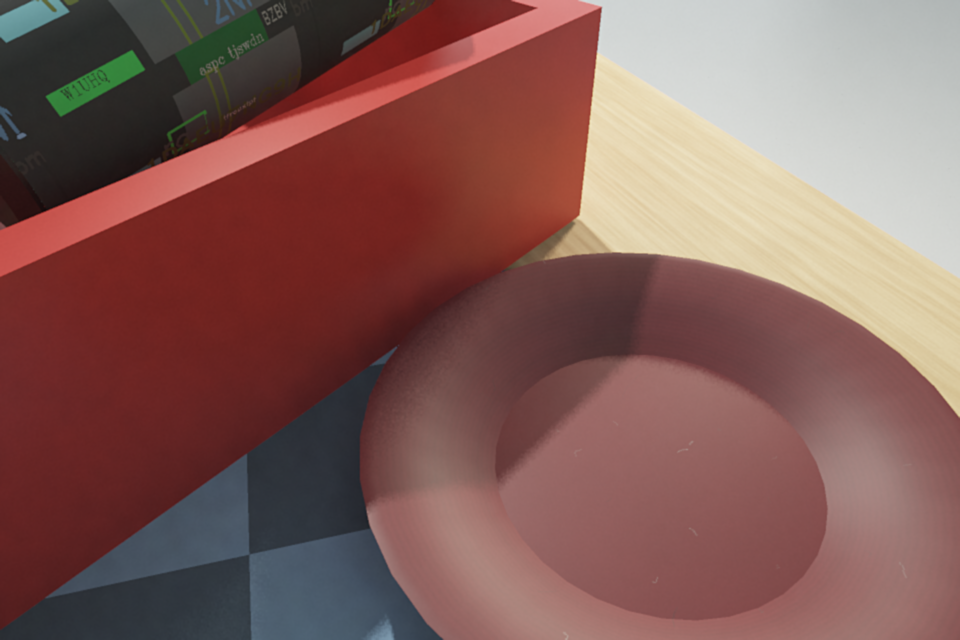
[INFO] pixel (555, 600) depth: 15 cm
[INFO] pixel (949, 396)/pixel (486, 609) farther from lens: pixel (949, 396)
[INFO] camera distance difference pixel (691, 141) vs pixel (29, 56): 18 cm
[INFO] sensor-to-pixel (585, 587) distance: 16 cm
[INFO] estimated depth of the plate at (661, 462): 18 cm
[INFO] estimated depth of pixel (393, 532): 15 cm
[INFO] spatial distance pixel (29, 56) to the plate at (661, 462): 16 cm
